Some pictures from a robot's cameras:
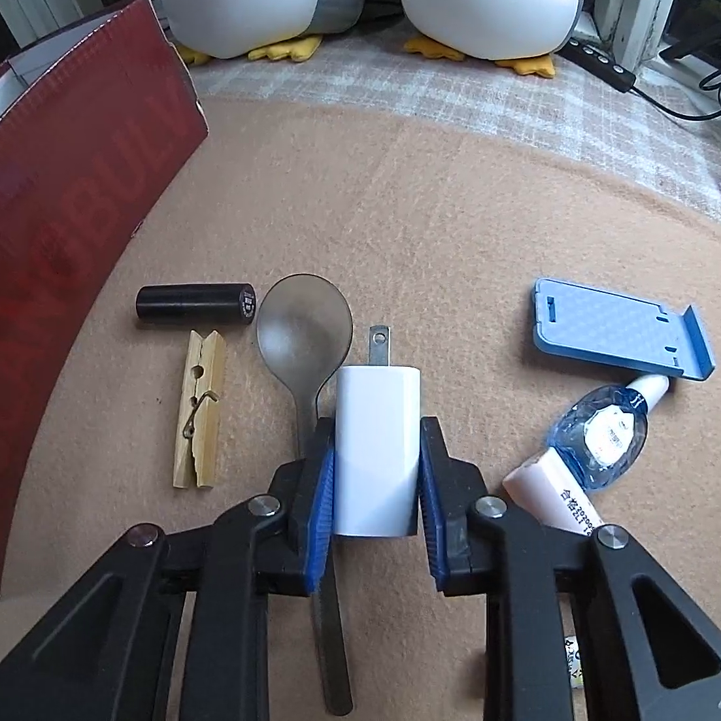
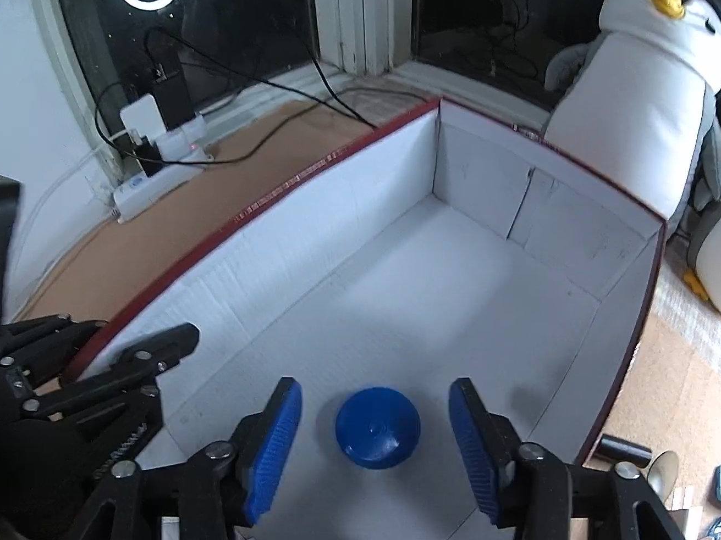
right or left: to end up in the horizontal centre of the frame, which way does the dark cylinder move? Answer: Left
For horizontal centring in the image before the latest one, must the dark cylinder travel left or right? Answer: Right
